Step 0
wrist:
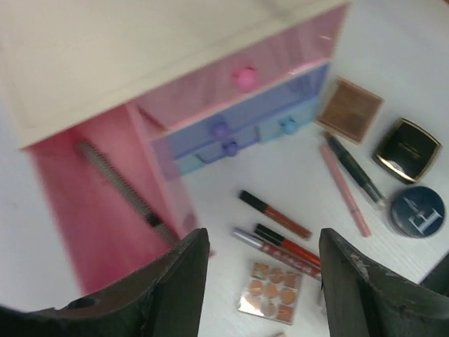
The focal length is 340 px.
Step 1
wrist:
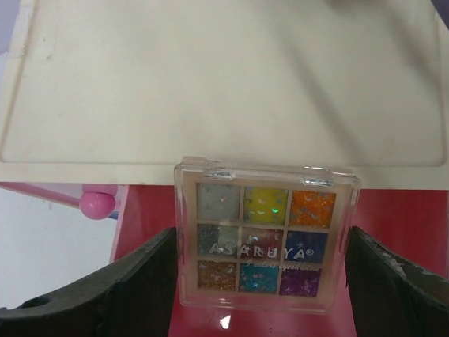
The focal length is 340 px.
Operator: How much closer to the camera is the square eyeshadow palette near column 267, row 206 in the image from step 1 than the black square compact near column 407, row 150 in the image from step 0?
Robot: 0.29 m.
